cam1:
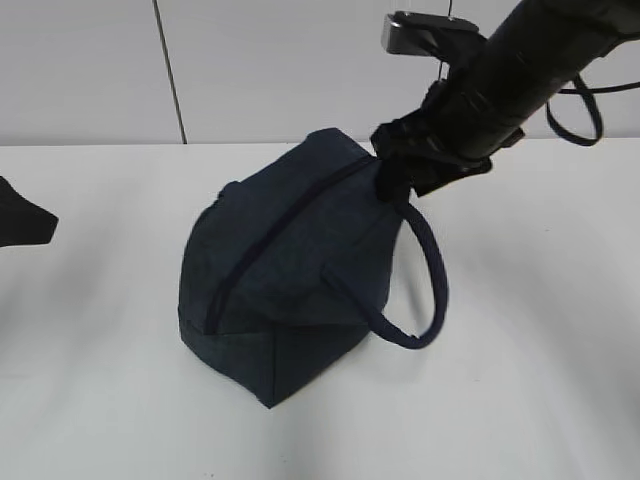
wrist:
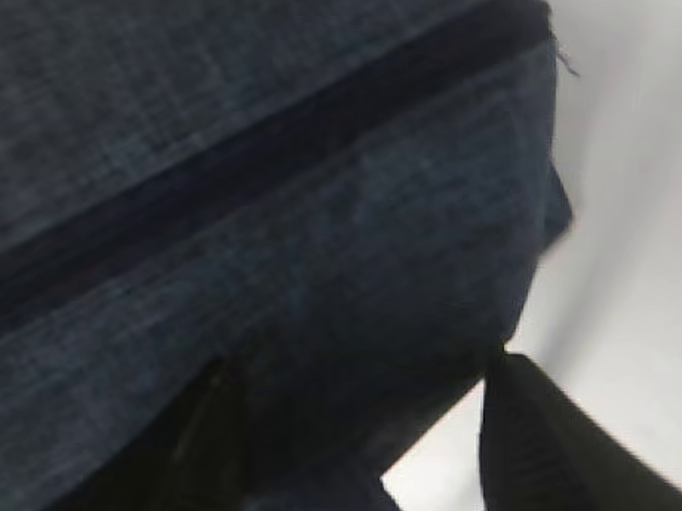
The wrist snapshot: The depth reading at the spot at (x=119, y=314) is 5.1 inches.
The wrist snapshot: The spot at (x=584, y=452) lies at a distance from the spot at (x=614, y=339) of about 7.5 inches.
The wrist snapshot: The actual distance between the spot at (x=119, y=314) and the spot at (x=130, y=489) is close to 2.1 inches.
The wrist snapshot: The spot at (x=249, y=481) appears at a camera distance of 5.3 inches.
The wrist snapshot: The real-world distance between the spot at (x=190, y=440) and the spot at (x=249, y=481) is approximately 1.9 inches.
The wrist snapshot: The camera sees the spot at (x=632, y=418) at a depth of 10.3 inches.
